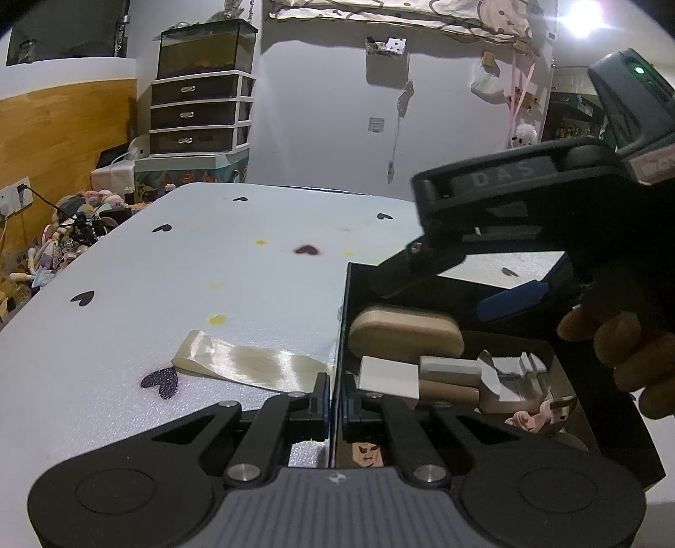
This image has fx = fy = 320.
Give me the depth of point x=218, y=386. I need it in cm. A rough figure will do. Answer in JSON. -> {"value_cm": 20}
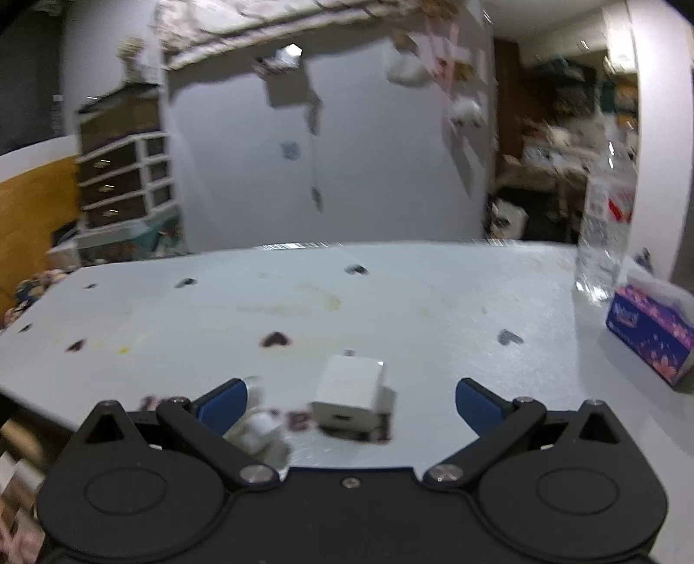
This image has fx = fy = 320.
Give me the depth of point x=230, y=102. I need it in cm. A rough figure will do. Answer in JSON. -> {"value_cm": 89}
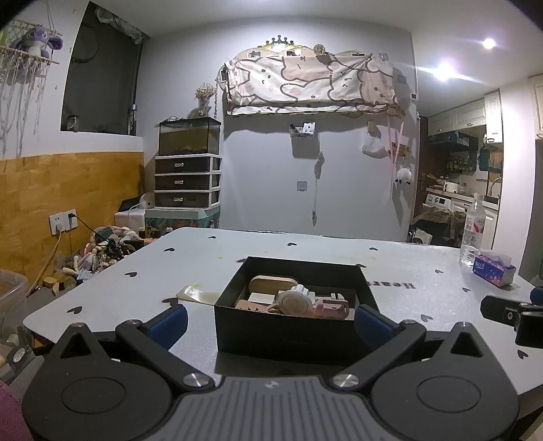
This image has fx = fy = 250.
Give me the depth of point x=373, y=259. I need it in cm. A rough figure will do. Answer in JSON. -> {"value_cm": 66}
